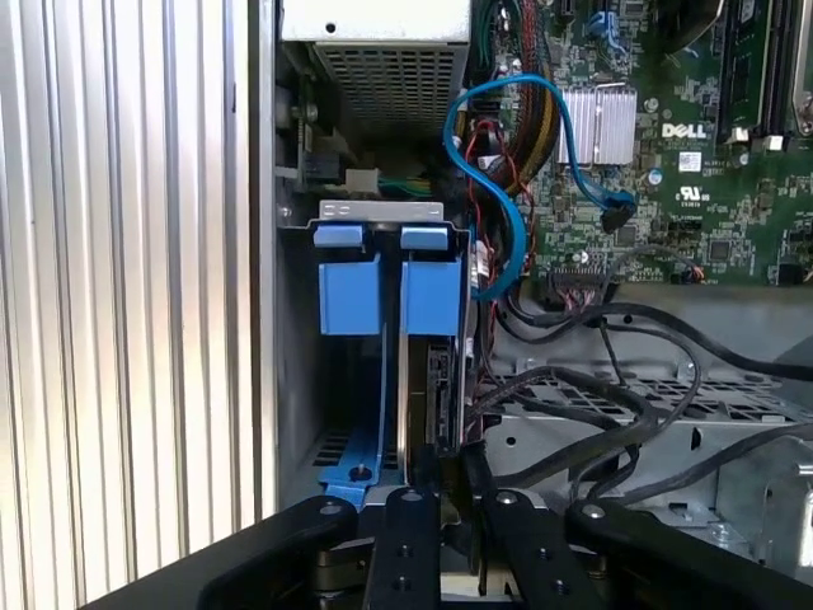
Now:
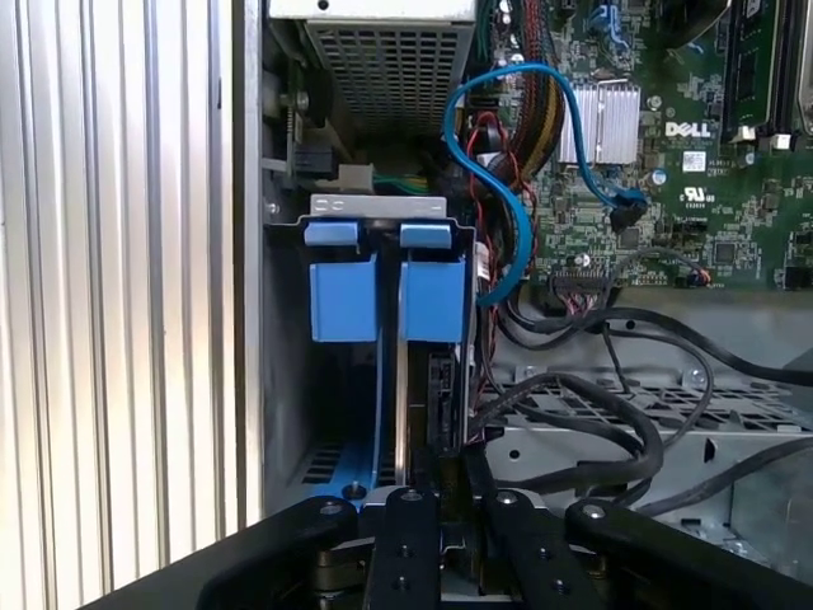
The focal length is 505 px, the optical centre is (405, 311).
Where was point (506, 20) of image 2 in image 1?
[506, 28]
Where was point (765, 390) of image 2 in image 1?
[758, 383]
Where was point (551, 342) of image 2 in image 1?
[549, 336]
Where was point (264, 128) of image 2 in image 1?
[277, 139]
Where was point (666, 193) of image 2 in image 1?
[662, 192]
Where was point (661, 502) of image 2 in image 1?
[649, 486]
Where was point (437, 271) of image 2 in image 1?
[436, 270]
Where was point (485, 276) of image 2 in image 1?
[485, 273]
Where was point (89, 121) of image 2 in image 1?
[112, 125]
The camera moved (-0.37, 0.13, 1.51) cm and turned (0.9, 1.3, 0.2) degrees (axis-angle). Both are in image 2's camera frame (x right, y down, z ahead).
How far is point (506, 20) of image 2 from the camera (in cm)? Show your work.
Match in image 1: (506, 28)
Lens distortion: small
Corrected for the turn = (506, 28) rotated by (-0.9, -1.3, -0.2) degrees = (492, 39)
Shift in y = 39 - 20 = 19 px
Pixels from centre = 39 - 311 = -272 px
Depth = (focal length × move down - pixels from centre × move ahead) / shift = (505 × 0.13 - (-272) × 1.51) / 19 = (65.65 - (-410.72)) / 19 = 476.37 / 19 = 25.1 cm
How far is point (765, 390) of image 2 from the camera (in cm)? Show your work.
Match in image 1: (758, 383)
Lens distortion: small
Corrected for the turn = (758, 383) rotated by (-0.9, -1.3, -0.2) degrees = (742, 389)
Shift in x = 742 - 765 = -23 px
Pixels from centre = 742 - 405 = 337 px
Depth = (focal length × move right - pixels from centre × move ahead) / shift = (505 × (-0.37) - 337 × 1.51) / (-23) = (-186.85 - 508.87) / (-23) = -695.72 / (-23) = 30.2 cm
